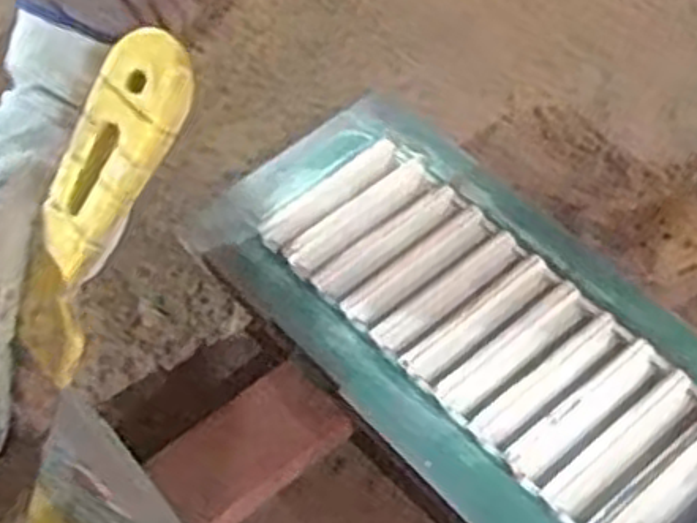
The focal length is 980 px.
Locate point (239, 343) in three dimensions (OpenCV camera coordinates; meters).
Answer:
(-0.112, 0.084, 0.999)

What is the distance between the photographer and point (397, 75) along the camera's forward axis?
1.224 m

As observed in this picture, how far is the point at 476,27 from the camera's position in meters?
1.285

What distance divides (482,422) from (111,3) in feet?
1.819

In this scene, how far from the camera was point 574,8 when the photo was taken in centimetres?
131.2

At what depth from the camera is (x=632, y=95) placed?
1186mm

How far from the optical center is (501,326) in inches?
34.38

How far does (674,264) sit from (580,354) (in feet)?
0.594

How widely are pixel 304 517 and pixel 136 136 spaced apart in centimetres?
62.0

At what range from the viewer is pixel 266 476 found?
0.831 m

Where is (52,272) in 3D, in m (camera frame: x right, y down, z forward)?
(-0.104, 0.004, 0.344)

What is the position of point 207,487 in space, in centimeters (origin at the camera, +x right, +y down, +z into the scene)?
(-11.9, 19.0, 81.8)

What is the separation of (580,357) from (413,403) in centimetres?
15.3

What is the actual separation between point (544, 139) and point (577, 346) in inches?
14.67

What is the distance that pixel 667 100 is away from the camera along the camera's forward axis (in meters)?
1.176

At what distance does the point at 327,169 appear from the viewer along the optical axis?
989 millimetres

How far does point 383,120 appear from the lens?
1.027 metres
